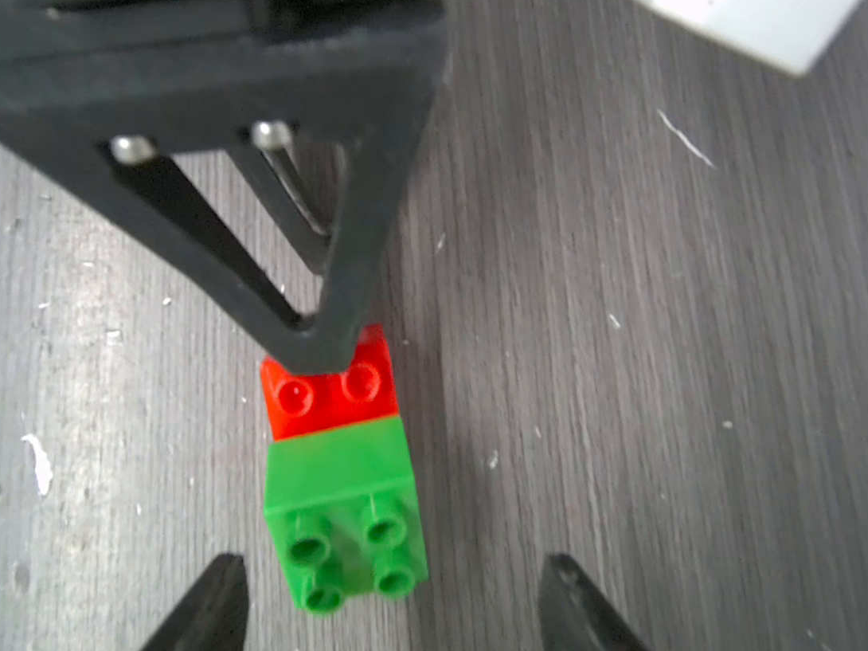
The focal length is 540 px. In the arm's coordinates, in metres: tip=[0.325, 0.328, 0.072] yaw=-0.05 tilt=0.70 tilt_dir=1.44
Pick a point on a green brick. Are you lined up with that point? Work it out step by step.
Green brick: pixel (342, 505)
Spot straight below the gripper: (406, 552)
Gap right in the picture: about -0.013 m
Gap up in the picture: about 0.010 m
Picture right, in the arm's axes = (cos(yaw), sin(yaw)) = (cos(-0.05), sin(-0.05)) = (0.999, -0.050)
Picture up, in the arm's axes = (-sin(yaw), cos(yaw)) = (0.050, 0.999)
Move = gap right * picture right + gap up * picture up = -0.013 * (0.999, -0.050) + 0.010 * (0.050, 0.999) = (-0.012, 0.011) m
Goal = tip + move = (0.325, 0.328) + (-0.012, 0.011) = (0.313, 0.339) m
Distance to move = sqrt((-0.012)^2 + 0.011^2) = 0.016 m
Lined up (within 0.02 m)? 0.016 < 0.02, so yes
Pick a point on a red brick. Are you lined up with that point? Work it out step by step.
Red brick: pixel (328, 405)
Spot straight below the gripper: (406, 552)
Gap right in the picture: about -0.017 m
Gap up in the picture: about 0.028 m
Picture right, in the arm's axes = (cos(yaw), sin(yaw)) = (cos(-0.05), sin(-0.05)) = (0.999, -0.050)
Picture up, in the arm's axes = (-sin(yaw), cos(yaw)) = (0.050, 0.999)
Move = gap right * picture right + gap up * picture up = -0.017 * (0.999, -0.050) + 0.028 * (0.050, 0.999) = (-0.016, 0.029) m
Goal = tip + move = (0.325, 0.328) + (-0.016, 0.029) = (0.309, 0.357) m
Distance to move = sqrt((-0.016)^2 + 0.029^2) = 0.033 m
Lined up (within 0.02 m)? 0.033 >= 0.02, so no
